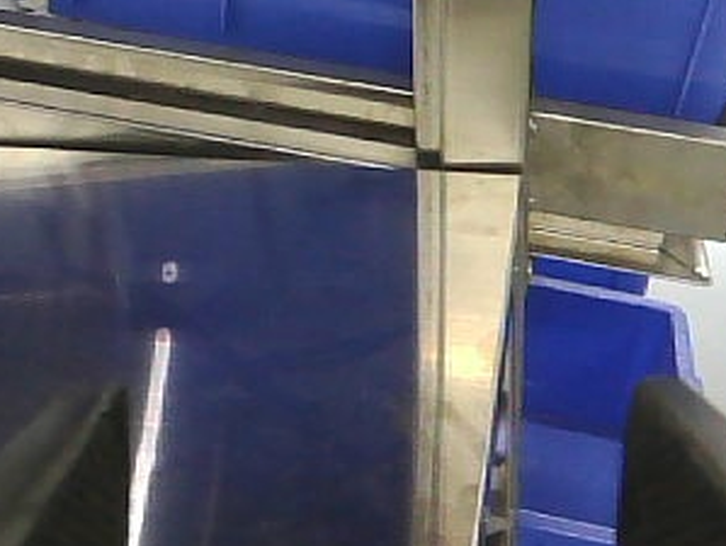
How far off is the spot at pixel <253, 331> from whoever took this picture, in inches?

22.0 inches from the camera.

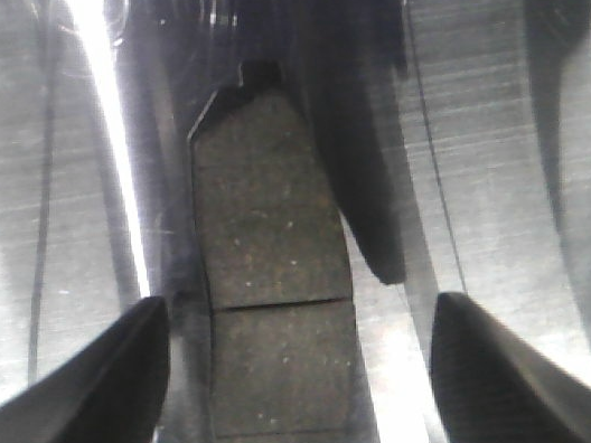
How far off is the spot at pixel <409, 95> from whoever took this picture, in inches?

5.6 inches from the camera.

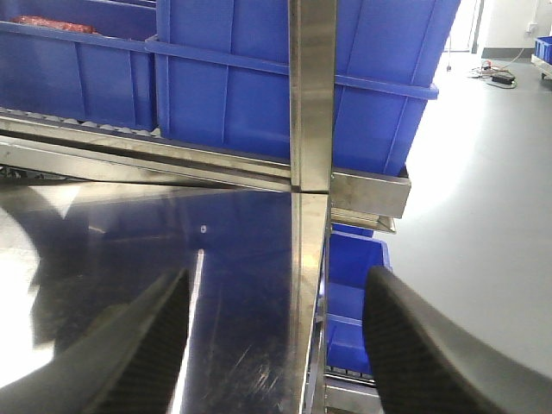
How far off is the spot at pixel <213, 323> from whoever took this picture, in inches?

17.5 inches from the camera.

